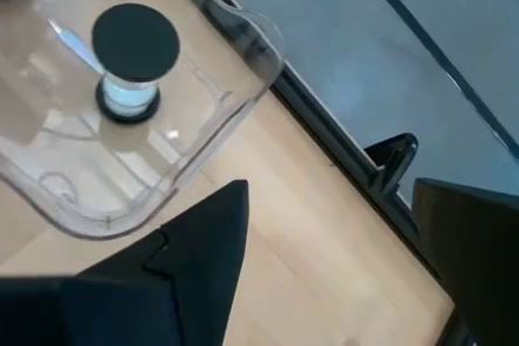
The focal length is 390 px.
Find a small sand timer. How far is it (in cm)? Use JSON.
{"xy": [134, 37], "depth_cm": 21.6}
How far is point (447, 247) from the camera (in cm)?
8.8
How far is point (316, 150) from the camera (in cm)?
36.8
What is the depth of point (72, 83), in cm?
29.0
